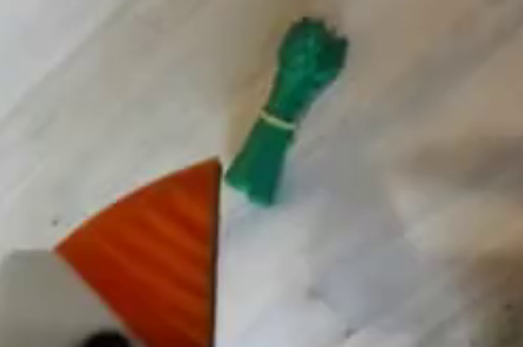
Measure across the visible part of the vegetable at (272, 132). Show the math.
Real span ≈ 9.5 cm
Endpoints: (243, 192), (326, 25)
Span in pixels = √((326 − 243)² + (192 − 25)²) = 186 px
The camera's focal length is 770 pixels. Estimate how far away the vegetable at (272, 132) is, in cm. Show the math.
Distance = focal length × real span / span in pixels = 770 × 9.5 / 186 = 39.3 cm
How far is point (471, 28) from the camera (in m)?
0.382
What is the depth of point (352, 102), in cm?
40.1
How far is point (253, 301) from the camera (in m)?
0.415
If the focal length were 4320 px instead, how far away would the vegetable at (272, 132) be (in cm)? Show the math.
Distance = focal length × real span / span in pixels = 4320 × 9.5 / 186 = 220.6 cm
